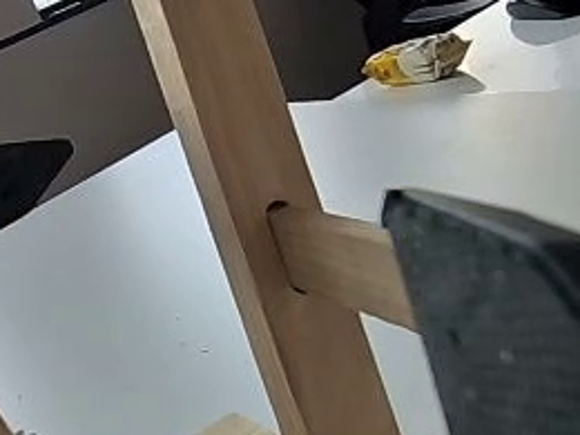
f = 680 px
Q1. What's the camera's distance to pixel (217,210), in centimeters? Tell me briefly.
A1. 22.9cm, roughly.

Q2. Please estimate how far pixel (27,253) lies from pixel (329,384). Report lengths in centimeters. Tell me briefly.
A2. About 55.4cm, straight-line.

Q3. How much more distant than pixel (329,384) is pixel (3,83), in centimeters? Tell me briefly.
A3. Close to 116.3cm.

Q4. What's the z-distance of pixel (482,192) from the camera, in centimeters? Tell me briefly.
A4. Maybe 50.5cm.

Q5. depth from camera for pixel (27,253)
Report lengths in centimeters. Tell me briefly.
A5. Maybe 70.5cm.

